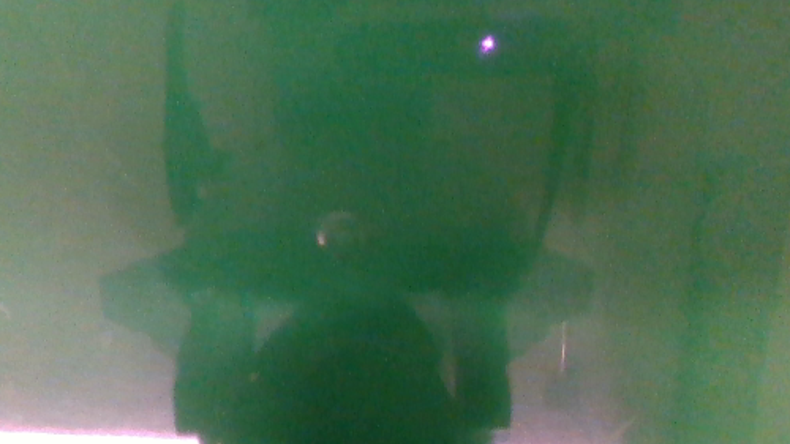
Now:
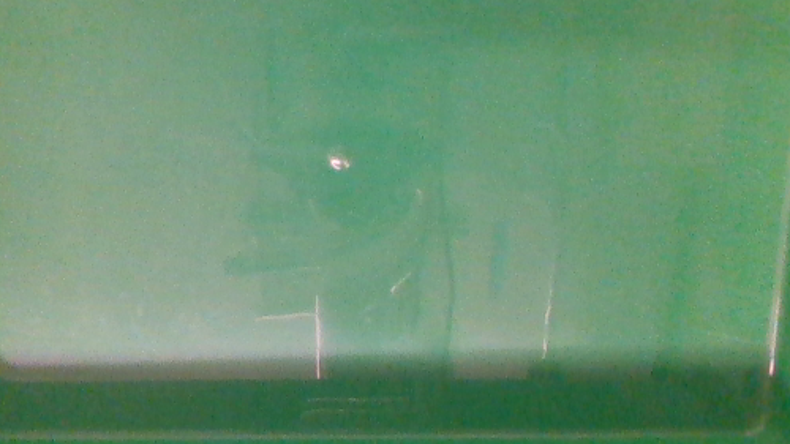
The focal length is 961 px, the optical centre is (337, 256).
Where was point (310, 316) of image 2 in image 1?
out of view
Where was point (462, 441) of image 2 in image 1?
out of view
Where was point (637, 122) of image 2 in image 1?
out of view
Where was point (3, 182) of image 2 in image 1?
out of view
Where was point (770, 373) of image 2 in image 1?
out of view
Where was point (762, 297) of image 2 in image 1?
out of view
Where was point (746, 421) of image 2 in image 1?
out of view
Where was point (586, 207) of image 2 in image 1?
out of view
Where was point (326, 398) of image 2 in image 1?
out of view
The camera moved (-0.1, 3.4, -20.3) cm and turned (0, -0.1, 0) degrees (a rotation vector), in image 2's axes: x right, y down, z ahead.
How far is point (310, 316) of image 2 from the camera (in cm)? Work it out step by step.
In image 1: out of view, so can't triangulate
Estimated depth ~ 38.3 cm
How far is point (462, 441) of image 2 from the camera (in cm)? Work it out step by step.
In image 1: out of view, so can't triangulate
Estimated depth ~ 39.3 cm
